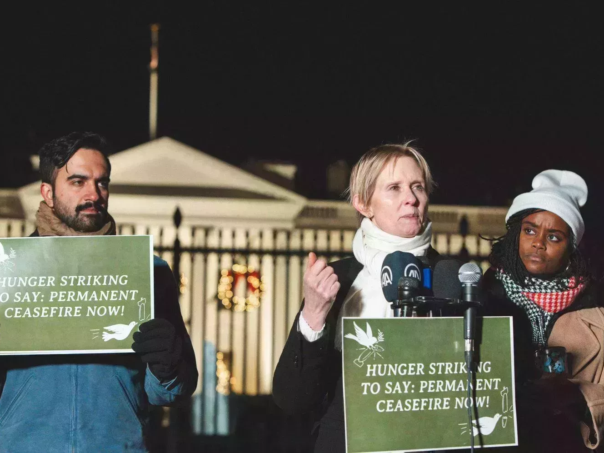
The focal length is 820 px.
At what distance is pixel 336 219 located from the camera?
78.6 feet

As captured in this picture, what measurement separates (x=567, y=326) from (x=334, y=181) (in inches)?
913

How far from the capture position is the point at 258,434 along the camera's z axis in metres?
10.7

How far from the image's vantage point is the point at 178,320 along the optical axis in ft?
11.2

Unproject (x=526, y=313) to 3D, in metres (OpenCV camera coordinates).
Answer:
(0.99, 0.38, 3.62)

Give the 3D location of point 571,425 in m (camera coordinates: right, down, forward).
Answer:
(1.12, 0.83, 3.41)

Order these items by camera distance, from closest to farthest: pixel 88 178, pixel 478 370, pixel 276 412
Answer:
pixel 478 370, pixel 88 178, pixel 276 412

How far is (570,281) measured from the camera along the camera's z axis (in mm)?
3687

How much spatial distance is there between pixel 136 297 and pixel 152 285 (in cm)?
7

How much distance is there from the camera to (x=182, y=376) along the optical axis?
3178 millimetres

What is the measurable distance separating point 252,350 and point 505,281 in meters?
19.7

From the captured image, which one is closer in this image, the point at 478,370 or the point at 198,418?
the point at 478,370

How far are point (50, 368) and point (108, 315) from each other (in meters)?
0.32

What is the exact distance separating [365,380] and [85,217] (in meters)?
1.32

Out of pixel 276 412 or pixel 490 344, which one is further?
pixel 276 412

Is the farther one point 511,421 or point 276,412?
point 276,412

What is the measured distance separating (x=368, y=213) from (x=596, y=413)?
1227mm

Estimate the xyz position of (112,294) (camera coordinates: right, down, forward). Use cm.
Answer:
(-73, 26, 316)

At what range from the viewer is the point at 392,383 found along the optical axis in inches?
108

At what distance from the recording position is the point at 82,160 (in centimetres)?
333

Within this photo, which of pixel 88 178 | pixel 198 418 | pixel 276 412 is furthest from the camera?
pixel 198 418

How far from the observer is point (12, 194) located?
2399 centimetres

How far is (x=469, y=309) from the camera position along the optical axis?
268 centimetres
